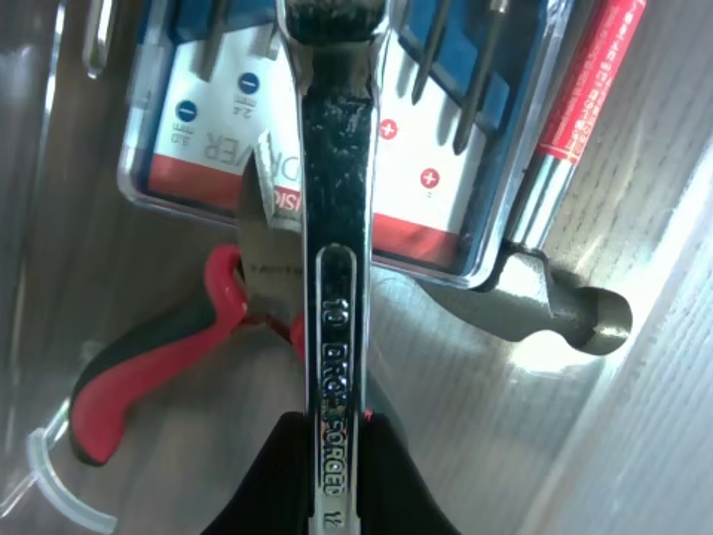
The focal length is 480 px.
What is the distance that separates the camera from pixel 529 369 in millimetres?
137

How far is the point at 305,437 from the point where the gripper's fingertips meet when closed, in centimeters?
1.6

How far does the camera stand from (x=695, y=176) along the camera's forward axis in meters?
0.126

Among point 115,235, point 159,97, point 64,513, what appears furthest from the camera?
point 64,513

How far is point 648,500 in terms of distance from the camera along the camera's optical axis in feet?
0.500

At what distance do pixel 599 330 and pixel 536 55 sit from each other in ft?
0.213

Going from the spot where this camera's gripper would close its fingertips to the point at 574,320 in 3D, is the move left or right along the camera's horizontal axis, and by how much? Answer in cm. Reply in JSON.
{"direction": "right", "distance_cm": 5.6}

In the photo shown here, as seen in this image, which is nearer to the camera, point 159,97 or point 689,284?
point 159,97

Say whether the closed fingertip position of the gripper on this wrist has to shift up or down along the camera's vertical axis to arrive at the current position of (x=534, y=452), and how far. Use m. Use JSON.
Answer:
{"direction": "down", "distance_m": 0.021}

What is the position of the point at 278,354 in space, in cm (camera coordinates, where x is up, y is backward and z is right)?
(-2.3, -12.9, -2.1)

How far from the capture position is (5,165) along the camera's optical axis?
11.5 centimetres

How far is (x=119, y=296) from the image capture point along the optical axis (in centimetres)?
12.5

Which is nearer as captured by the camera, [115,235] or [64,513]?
[115,235]

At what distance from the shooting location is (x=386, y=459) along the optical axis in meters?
0.072

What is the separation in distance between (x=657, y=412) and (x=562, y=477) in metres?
0.034

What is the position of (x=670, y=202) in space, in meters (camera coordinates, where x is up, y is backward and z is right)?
(0.017, -0.127, 0.081)

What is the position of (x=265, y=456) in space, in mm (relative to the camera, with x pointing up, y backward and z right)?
(-29, -73, -14)

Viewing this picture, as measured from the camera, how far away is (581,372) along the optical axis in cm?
13.8

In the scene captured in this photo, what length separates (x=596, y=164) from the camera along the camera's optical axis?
0.123 metres

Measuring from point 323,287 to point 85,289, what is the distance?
85 millimetres

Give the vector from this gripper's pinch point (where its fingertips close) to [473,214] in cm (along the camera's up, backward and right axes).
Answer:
(4.5, -1.3, 3.0)

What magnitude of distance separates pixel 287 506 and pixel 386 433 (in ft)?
0.083

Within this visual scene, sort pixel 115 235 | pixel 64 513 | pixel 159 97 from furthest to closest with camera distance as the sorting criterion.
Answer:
pixel 64 513
pixel 115 235
pixel 159 97

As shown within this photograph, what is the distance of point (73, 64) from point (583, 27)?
116mm

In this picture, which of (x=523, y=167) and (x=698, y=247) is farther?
(x=698, y=247)

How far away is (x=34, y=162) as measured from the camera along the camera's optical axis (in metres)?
0.115

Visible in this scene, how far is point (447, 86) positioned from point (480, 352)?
0.073 metres
